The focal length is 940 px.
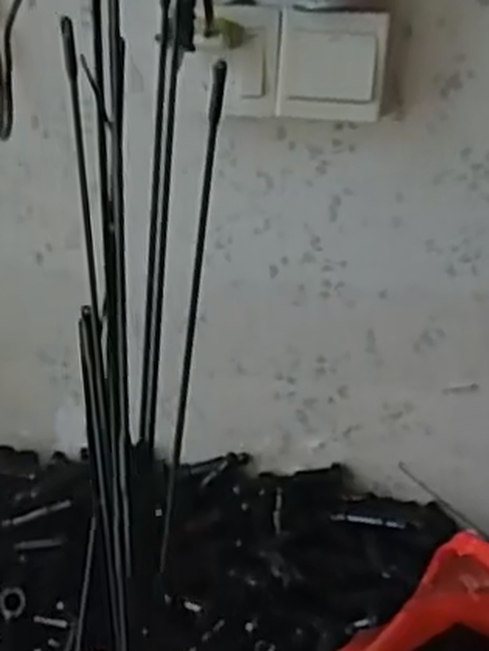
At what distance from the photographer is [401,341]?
88.7cm

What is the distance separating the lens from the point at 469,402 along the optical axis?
2.954ft

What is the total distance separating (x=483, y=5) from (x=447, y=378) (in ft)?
1.072

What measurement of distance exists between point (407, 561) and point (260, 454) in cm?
19.4

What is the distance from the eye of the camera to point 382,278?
0.878 m

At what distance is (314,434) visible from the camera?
92.8 cm

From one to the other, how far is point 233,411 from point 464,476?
234 millimetres

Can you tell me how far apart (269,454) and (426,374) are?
17.5 cm

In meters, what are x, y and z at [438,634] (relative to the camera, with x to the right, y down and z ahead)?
(0.148, 0.236, 0.710)

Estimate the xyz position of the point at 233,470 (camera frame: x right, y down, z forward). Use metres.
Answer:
(-0.011, 0.144, 0.924)

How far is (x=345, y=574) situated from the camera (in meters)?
0.784

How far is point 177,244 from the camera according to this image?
883mm

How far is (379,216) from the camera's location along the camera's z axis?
2.837ft

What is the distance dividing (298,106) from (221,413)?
1.015ft

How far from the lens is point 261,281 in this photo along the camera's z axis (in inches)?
34.94

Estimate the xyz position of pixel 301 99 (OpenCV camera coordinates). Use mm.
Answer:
(47, -186, 798)

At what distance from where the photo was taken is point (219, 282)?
894mm

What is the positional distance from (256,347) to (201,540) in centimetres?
19.5
